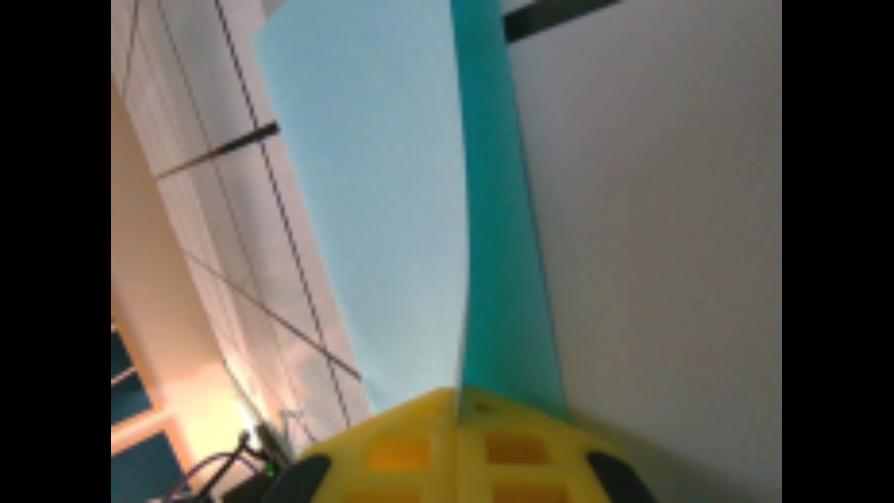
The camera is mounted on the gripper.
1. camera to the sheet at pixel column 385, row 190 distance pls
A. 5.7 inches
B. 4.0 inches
B
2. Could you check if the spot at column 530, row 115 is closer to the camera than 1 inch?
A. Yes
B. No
B
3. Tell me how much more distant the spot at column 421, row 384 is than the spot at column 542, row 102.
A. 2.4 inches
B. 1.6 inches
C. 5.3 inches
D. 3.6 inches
A
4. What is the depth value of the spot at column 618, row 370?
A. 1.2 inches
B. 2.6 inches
B
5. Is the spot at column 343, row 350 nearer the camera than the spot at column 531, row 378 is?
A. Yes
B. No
B
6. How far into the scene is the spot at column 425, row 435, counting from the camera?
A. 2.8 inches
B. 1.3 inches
A
